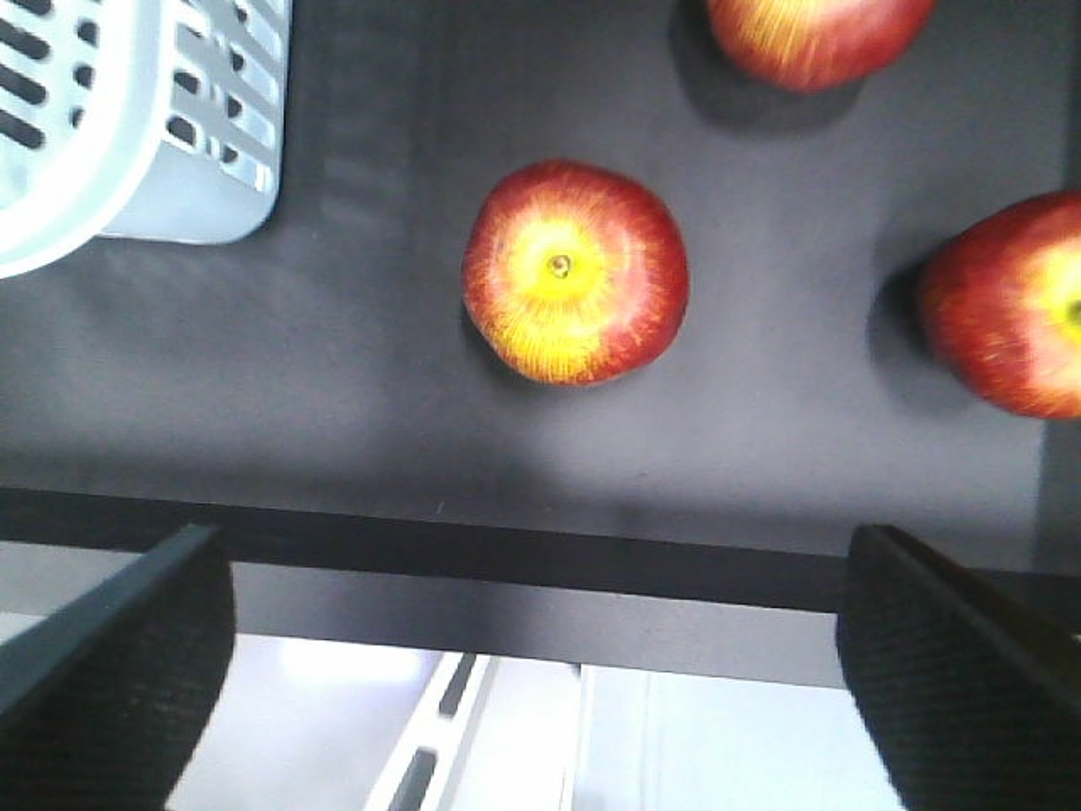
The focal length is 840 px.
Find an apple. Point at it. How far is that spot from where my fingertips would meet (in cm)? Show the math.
Where the fingertips would meet: pixel (550, 594), depth: about 12.0 cm
Apple: pixel (576, 283), depth: about 25.5 cm
Ahead = object depth - fingertip depth = 25.5 - 12.0 = 13.5 cm
Right of the fingertips: about 0.8 cm
Down from the fingertips: about -6.1 cm
Straight-line distance = sqrt(ahead^2 + right^2 + down^2) = sqrt(13.5^2 + 0.8^2 + (-6.1)^2) = 14.8 cm
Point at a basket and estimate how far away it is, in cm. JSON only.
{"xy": [144, 105], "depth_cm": 20.2}
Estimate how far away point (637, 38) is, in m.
0.330
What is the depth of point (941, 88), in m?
0.322
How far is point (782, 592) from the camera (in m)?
0.285
